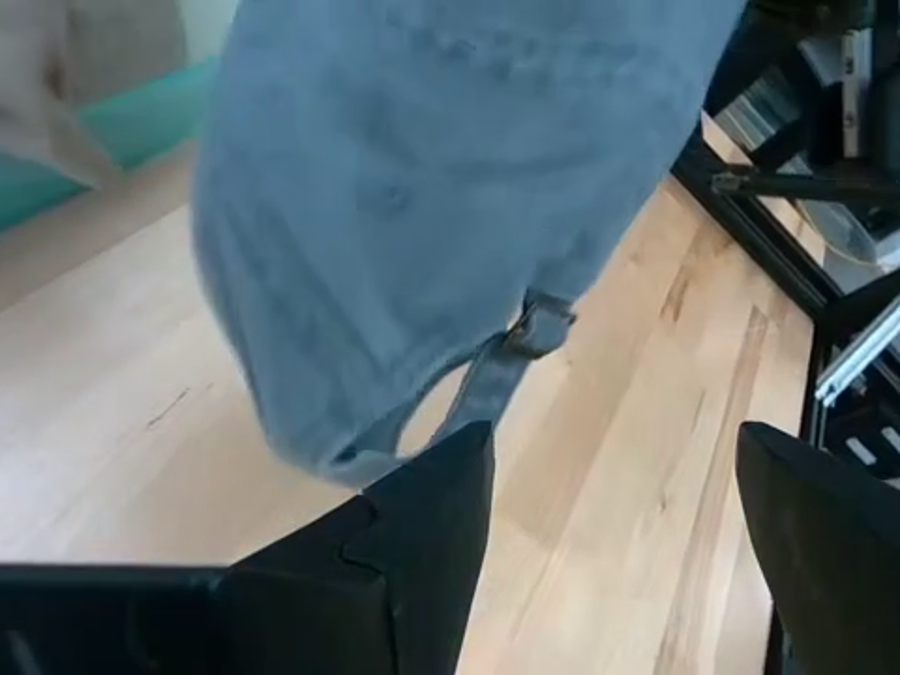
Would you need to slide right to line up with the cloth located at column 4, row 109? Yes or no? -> no
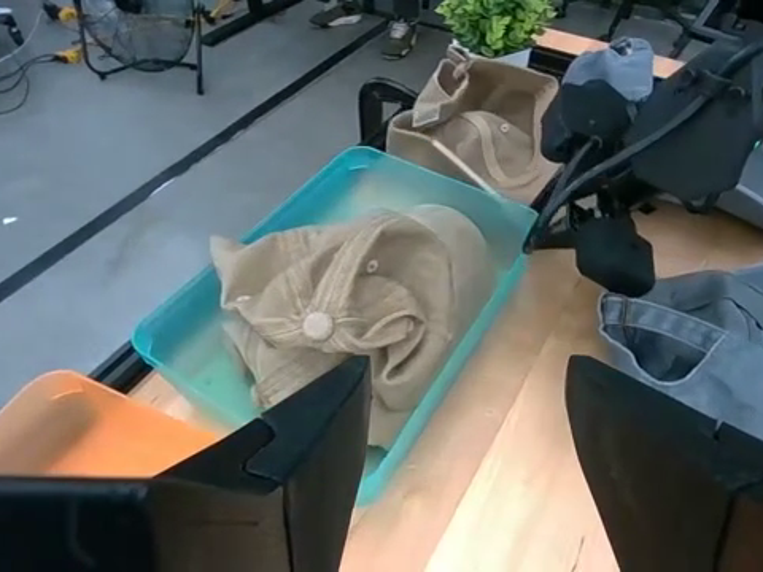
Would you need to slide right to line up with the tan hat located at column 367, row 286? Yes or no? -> no
